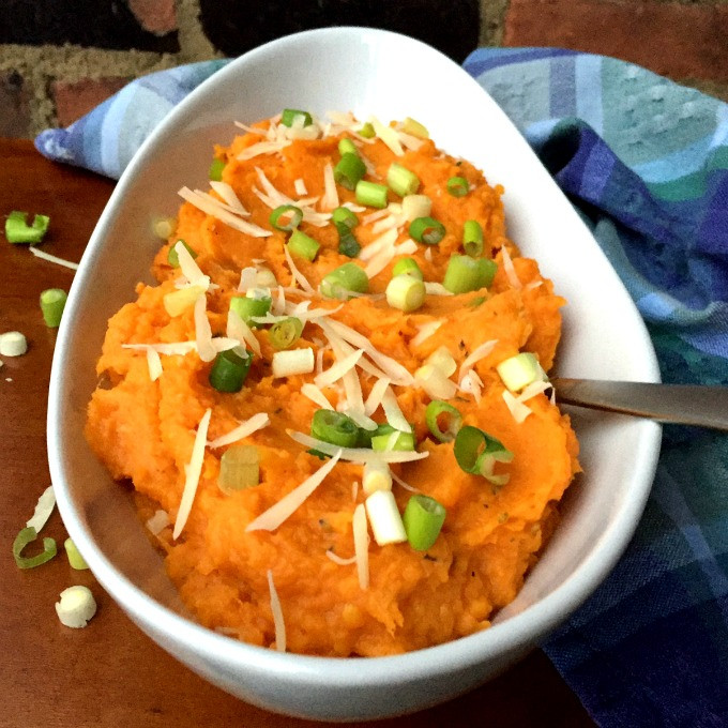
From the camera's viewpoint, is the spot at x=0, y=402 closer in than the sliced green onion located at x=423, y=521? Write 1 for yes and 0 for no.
0

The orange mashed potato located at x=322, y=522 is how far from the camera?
About 32.7cm.

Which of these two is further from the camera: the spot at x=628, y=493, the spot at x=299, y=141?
The spot at x=299, y=141.

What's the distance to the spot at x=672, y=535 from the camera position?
About 39.1cm.

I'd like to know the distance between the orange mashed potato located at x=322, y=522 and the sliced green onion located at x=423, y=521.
About 2.7cm.

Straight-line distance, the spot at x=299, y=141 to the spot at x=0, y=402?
About 14.2cm.

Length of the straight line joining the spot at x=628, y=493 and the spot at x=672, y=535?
About 7.0cm.

